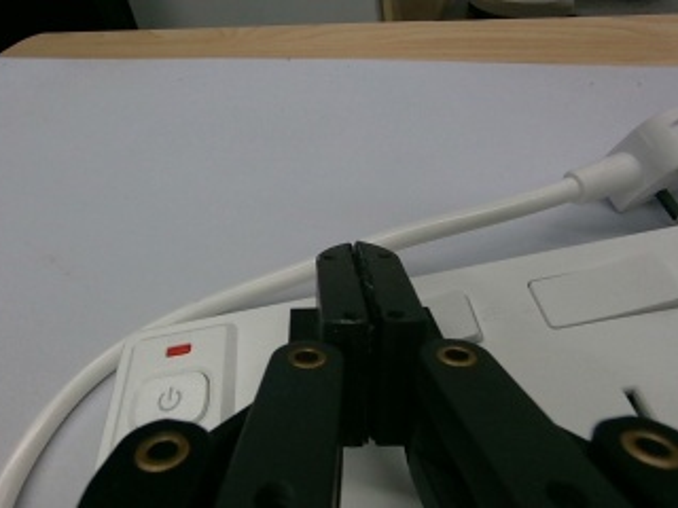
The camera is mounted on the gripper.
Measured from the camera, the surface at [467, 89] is 8.6 inches away.
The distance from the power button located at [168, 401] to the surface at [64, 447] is 2.1 inches.
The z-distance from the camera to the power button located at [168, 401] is 4.2 inches.
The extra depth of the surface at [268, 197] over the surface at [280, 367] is 4.9 inches.
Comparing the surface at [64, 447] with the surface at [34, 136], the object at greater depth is the surface at [34, 136].
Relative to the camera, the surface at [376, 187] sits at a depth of 7.3 inches.
